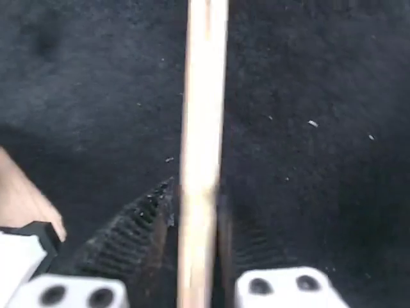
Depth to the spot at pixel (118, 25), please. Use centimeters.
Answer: Roughly 12 centimeters
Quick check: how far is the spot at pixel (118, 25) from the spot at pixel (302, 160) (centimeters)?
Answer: Roughly 9 centimeters
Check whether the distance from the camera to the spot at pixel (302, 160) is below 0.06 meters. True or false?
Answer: False
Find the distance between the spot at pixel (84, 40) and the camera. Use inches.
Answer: Roughly 5 inches
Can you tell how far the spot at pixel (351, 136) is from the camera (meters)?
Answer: Roughly 0.12 meters
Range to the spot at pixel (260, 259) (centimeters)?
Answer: Roughly 9 centimeters
